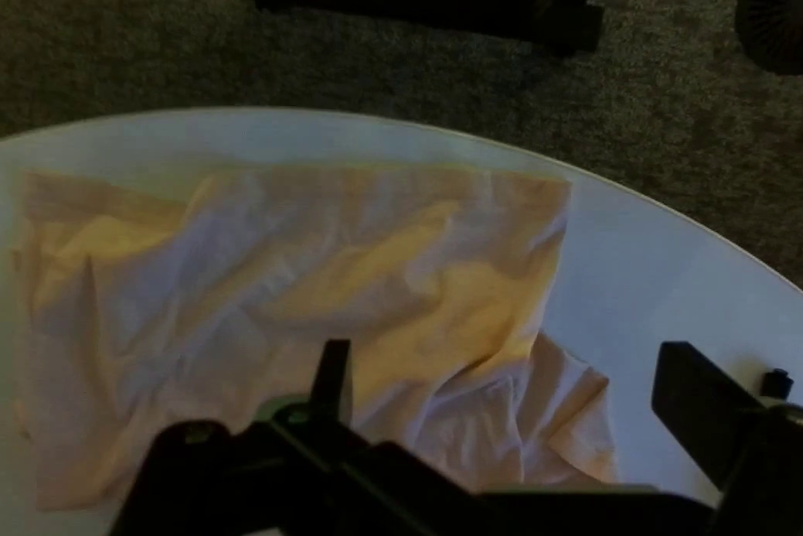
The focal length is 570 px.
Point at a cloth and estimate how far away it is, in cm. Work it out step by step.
Position in the image: (188, 298)
Edges: (19, 342), (542, 318)
Apparent size = √((542 − 19)² + (342 − 318)²) = 524 px
Real size ≈ 38.6 cm
Depth = focal length × real size ÷ apparent size = 570 × 38.6 ÷ 524 = 42.0 cm
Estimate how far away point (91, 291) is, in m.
0.417
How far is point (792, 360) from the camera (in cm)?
40.6
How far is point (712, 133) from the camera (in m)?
1.078
